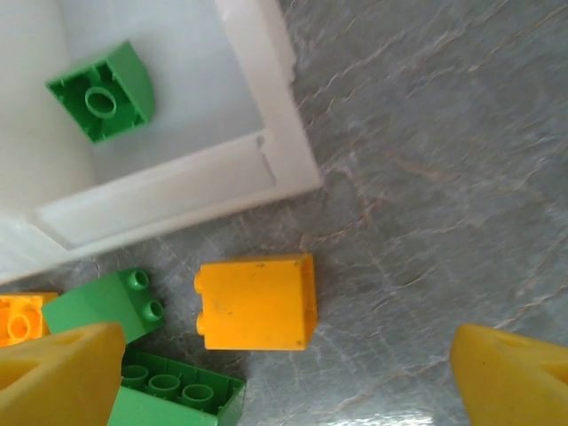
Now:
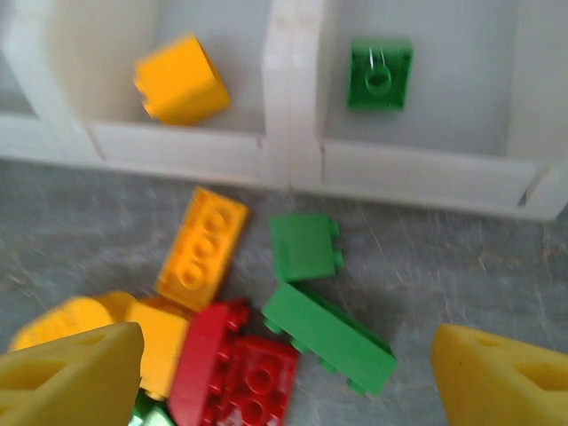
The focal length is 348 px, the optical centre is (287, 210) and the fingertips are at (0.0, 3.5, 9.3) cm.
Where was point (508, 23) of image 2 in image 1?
out of view
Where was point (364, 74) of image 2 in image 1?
[85, 101]
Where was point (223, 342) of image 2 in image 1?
out of view
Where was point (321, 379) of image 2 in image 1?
out of view
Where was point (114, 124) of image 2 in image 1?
out of view
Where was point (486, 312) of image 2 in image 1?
[330, 304]
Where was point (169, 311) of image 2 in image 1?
out of view
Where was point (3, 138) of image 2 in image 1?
out of view
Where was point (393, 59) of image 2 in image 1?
[91, 75]
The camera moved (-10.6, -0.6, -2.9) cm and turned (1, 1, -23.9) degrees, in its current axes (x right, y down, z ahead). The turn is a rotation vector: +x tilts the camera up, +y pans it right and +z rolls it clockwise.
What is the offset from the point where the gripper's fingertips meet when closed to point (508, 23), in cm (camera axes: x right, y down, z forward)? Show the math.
Match in image 1: out of view, so can't triangulate
Depth ≈ 19.5 cm
Right of the camera ≈ 12.5 cm
Down from the camera ≈ -10.6 cm
Offset = (right, down, depth) - fingertips = (12.5, -10.6, 19.5) - (0.0, 3.5, 9.3) = (12.5, -14.1, 10.2) cm
Is that point where the fingertips would close? no
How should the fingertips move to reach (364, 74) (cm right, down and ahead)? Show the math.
Match in image 1: (85, 101)
Lens distortion: small
Corrected for the turn = (85, 101) rotated by (-1, -1, 23.9) degrees = (139, 33)
Parallax in x = 139 - 364 = -225 px
Pixels from centre = 139 - 287 = -148 px
Depth = (focal length * move right - pixels from centre * move ahead) / parallax = (348 * (-10.6) - (-148) * (-2.9)) / (-225) = (-3688.8 - 429.2) / (-225) = -4118 / (-225) = 18.3 cm
Right of the camera = (x - centre x) * depth / focal length = (364 - 287) * 18.3 / 348 = 4.0 cm
Down from the camera = (y - centre y) * depth / focal length = (74 - 210) * 18.3 / 348 = -7.2 cm
Offset = (right, down, depth) - fingertips = (4.0, -7.2, 18.3) - (0.0, 3.5, 9.3) = (4.0, -10.7, 9.0) cm
Is that point where the fingertips would close? no
